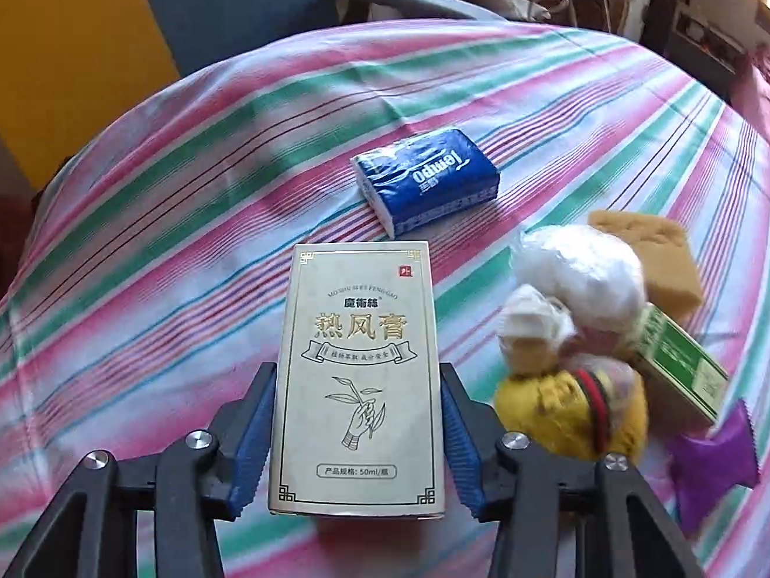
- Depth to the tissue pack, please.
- 19 centimetres
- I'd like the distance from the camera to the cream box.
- 11 centimetres
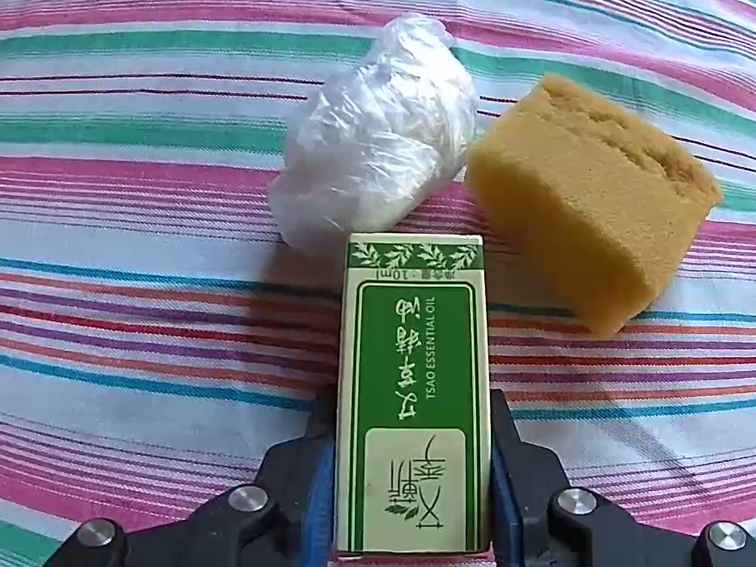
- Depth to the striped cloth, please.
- 14 centimetres
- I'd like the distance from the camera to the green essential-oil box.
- 10 centimetres
